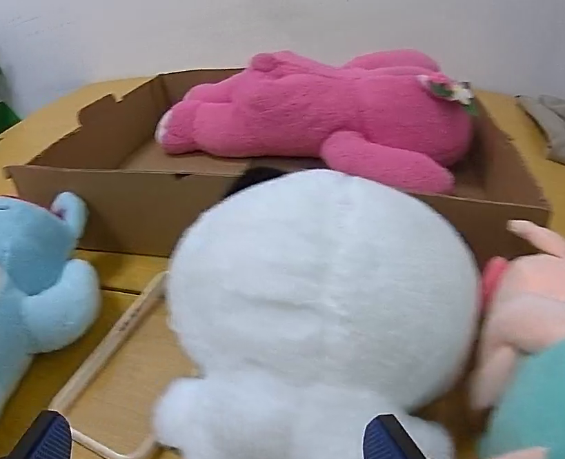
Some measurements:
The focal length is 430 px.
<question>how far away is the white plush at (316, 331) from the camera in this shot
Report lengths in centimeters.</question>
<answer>About 15 cm from the camera.</answer>
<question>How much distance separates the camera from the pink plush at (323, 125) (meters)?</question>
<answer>0.42 m from the camera.</answer>
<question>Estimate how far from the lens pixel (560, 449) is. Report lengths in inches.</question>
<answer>Roughly 5 in from the viewpoint.</answer>
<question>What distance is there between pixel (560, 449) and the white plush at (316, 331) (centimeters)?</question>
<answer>Roughly 11 cm.</answer>
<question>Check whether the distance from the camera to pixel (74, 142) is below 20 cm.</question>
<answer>no</answer>
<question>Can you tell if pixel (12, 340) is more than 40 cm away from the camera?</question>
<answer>no</answer>
